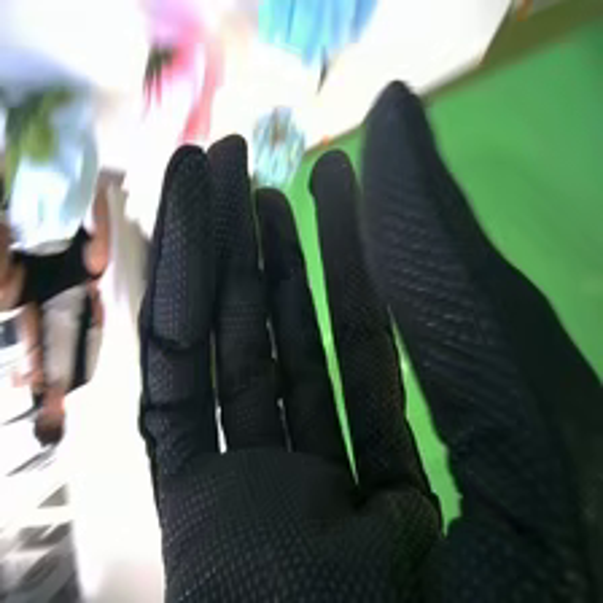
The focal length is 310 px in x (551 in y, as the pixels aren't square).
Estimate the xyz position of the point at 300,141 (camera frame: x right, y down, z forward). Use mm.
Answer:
(-4, -72, 245)

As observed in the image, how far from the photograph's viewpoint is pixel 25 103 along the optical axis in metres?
0.14

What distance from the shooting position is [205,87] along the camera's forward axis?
0.13m

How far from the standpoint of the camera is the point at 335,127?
321 mm

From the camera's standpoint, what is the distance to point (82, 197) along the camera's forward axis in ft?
0.50

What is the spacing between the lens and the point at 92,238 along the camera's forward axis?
6.731ft

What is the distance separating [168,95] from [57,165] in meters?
0.06

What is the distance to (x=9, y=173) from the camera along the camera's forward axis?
0.14 metres

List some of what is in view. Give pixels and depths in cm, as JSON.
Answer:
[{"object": "pink flower", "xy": [203, 68], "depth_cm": 13.1}]

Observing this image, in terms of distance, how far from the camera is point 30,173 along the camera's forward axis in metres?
0.14

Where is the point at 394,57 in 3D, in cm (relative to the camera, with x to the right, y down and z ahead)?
(6.7, -10.2, 22.7)

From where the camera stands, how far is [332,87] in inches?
9.44

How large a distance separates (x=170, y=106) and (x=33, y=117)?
0.07m

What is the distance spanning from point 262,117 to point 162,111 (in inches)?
4.90
